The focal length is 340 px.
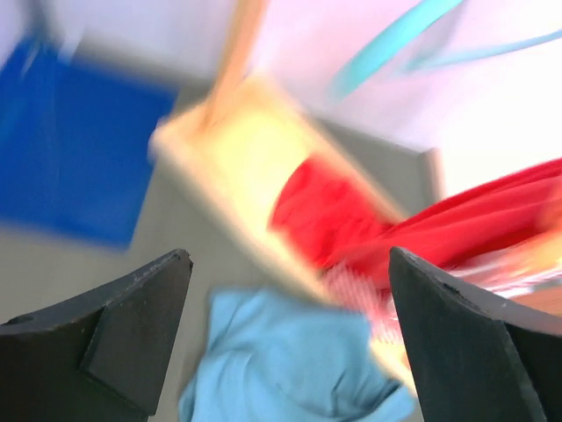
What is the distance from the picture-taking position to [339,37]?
56.9cm

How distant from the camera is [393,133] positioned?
0.76 metres

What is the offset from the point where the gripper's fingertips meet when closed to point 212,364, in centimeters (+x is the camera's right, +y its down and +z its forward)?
(-9.3, 17.3, 28.0)

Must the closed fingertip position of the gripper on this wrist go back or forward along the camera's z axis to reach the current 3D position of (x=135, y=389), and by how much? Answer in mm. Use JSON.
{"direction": "back", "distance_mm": 51}

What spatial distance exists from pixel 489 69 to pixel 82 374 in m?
0.73

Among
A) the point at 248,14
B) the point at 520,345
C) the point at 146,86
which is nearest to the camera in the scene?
the point at 520,345

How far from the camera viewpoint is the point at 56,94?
54.1 cm

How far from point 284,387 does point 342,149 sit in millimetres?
467

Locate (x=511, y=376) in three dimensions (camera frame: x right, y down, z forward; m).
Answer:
(0.044, 0.032, 0.066)

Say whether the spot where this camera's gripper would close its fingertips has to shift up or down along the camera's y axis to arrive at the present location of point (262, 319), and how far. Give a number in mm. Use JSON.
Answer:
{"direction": "down", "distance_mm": 127}

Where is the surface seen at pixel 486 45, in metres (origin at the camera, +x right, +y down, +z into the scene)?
(0.332, -0.275, 0.561)

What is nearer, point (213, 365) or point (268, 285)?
point (213, 365)

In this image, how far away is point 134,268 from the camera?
48.2cm

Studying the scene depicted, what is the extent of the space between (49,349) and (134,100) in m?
0.61

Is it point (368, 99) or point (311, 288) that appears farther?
point (368, 99)

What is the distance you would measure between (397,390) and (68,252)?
50.3cm

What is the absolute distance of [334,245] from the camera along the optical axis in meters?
0.56

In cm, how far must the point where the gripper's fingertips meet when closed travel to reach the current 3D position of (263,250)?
37.6

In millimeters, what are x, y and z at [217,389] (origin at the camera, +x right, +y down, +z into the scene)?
(-84, 220, 422)

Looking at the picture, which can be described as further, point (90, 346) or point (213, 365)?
point (213, 365)

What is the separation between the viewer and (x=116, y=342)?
88mm

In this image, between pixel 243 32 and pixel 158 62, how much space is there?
0.28 metres

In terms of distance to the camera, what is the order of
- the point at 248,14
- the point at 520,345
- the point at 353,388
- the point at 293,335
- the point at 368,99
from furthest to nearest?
1. the point at 368,99
2. the point at 353,388
3. the point at 293,335
4. the point at 248,14
5. the point at 520,345

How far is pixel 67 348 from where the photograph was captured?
69 mm

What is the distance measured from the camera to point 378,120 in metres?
0.73

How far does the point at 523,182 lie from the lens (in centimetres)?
43.0

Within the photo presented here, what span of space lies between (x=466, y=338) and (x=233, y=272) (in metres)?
0.47
